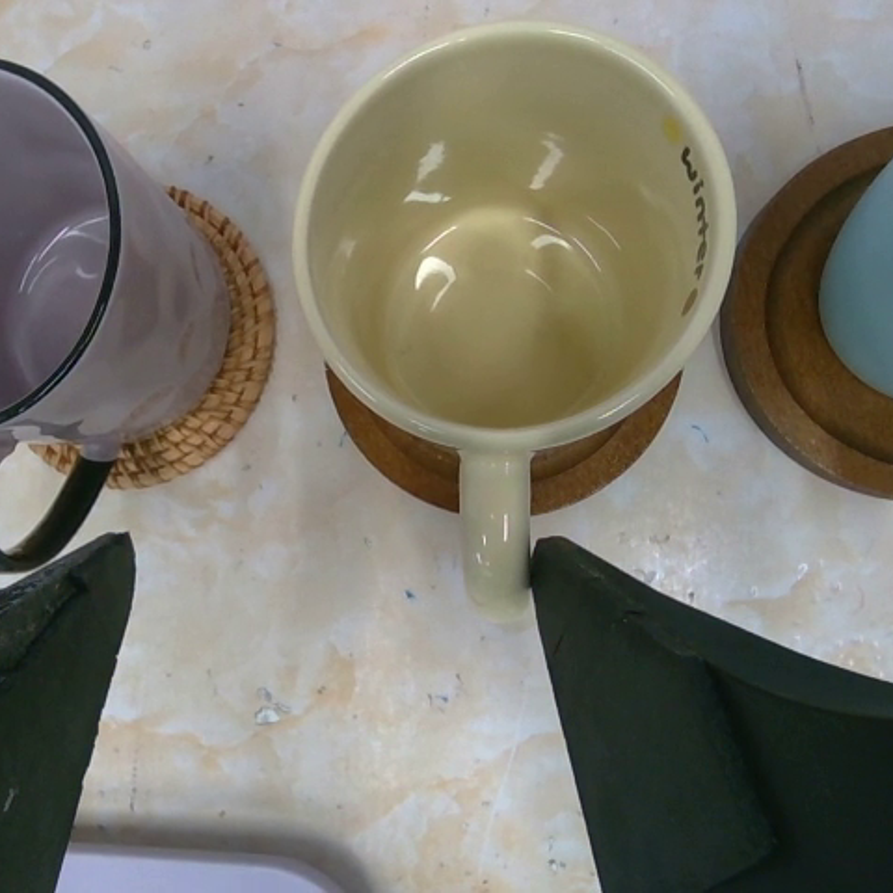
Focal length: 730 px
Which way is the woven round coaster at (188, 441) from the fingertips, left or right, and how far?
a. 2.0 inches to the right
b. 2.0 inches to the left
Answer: b
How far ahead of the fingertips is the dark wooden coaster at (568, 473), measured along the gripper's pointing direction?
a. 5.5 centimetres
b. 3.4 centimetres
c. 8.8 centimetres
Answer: a
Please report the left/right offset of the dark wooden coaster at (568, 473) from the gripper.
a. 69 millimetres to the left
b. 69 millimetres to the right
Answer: b
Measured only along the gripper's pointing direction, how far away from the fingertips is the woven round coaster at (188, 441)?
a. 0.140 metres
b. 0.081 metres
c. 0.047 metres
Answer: b
